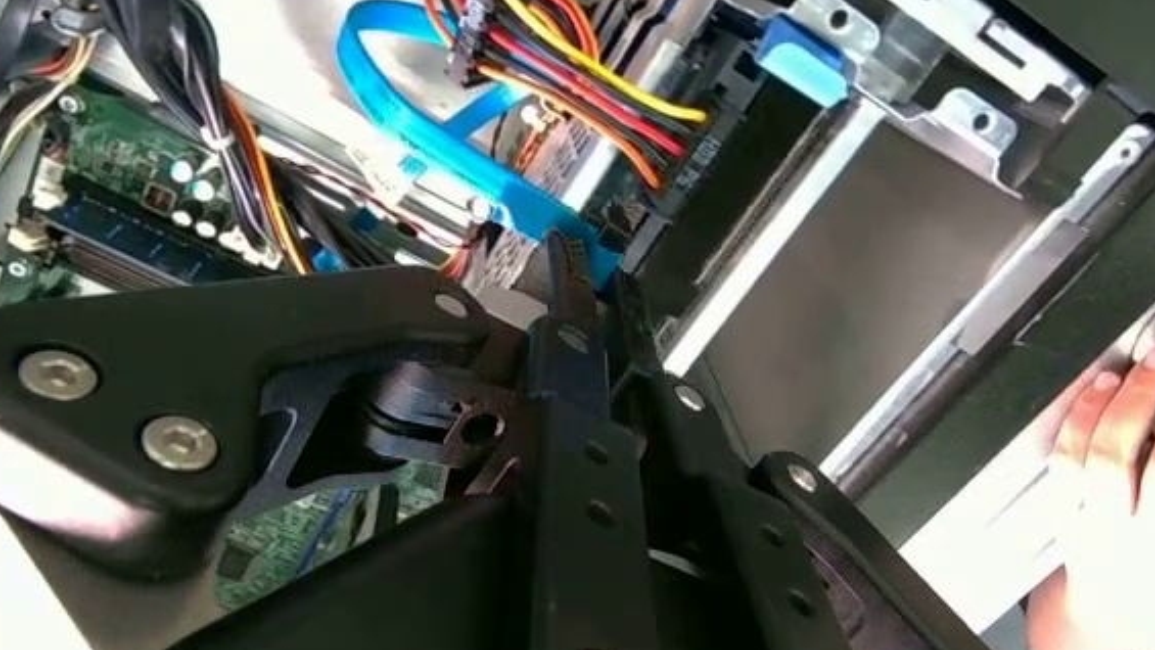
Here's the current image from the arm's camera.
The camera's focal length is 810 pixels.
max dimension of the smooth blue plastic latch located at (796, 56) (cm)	1.9
